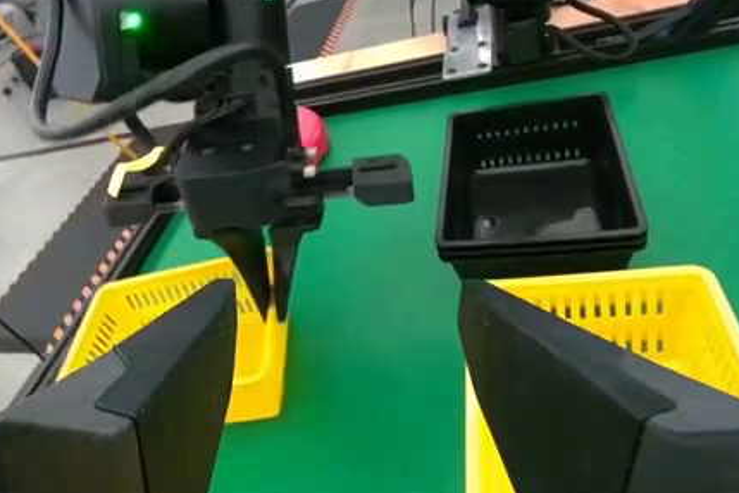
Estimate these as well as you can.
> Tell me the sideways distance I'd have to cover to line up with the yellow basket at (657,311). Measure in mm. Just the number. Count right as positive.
178
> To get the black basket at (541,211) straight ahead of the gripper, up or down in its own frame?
down
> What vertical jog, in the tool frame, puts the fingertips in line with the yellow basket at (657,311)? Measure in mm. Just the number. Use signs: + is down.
89
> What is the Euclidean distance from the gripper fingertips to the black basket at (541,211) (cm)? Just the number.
36
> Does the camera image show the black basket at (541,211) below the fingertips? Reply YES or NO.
NO
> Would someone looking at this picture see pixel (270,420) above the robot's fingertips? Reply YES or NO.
NO
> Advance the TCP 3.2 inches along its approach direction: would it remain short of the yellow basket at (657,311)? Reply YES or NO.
YES
